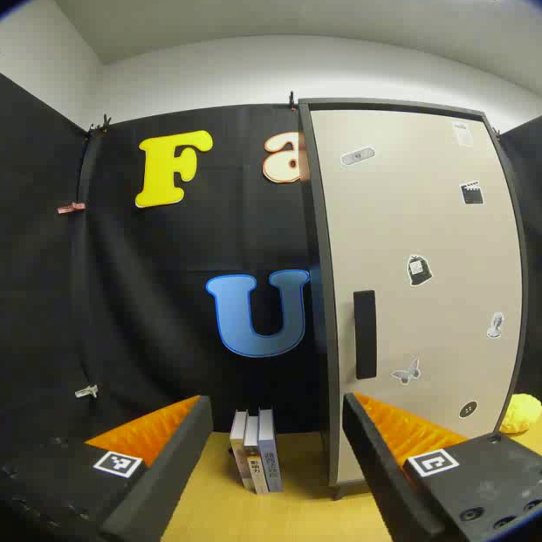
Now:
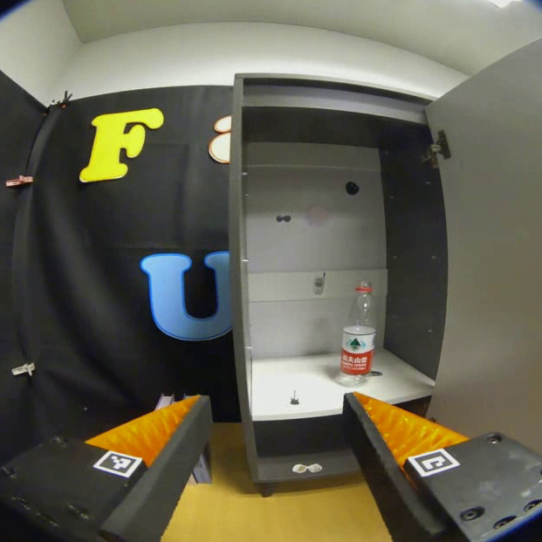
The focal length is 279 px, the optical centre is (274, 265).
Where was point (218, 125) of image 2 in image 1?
[268, 145]
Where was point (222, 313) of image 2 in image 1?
[289, 330]
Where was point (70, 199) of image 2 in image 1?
[127, 224]
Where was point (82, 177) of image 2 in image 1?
[137, 202]
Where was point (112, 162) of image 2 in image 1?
[167, 187]
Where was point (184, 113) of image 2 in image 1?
[232, 134]
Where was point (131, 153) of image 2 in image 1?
[185, 176]
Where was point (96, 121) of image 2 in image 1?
[144, 145]
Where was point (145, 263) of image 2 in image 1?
[210, 285]
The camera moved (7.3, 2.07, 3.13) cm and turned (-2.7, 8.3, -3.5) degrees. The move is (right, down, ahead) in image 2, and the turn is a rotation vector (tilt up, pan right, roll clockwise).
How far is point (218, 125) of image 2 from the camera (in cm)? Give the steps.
Same point in image 1: (268, 145)
Lens distortion: too large to triangulate
Estimated depth ≈ 83.0 cm
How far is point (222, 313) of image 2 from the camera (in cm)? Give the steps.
Same point in image 1: (289, 330)
Lens distortion: too large to triangulate
Estimated depth ≈ 80.6 cm
